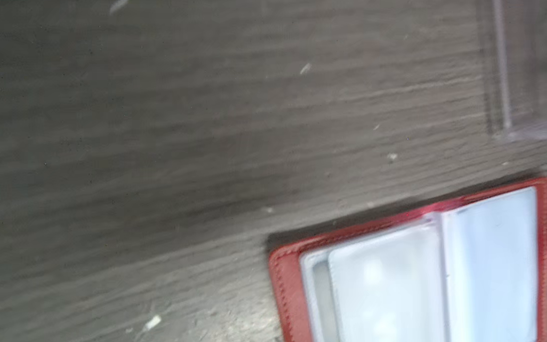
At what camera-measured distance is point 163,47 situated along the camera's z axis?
5.40 inches

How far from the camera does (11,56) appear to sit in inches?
5.24

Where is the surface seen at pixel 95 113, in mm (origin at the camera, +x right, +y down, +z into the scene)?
(-59, -18, 137)

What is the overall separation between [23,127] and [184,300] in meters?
0.08

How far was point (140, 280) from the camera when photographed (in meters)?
0.14

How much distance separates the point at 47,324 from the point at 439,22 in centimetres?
19.6

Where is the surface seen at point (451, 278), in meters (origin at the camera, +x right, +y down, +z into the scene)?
(0.092, 0.052, 0.154)

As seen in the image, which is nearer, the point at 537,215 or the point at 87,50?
the point at 87,50

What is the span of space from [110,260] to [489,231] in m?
0.17

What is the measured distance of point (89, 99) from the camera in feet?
0.45

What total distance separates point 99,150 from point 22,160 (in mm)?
22

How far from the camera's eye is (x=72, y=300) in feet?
0.47

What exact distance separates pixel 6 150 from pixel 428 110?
0.527 feet

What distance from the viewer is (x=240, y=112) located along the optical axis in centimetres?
14.2

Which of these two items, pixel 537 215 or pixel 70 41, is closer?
pixel 70 41

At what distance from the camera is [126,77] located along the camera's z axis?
13.7cm

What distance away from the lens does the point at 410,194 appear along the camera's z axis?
0.15 m

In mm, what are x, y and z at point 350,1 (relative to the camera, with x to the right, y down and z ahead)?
(34, -66, 142)

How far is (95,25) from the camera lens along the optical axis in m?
0.14

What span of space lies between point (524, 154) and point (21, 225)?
8.82 inches
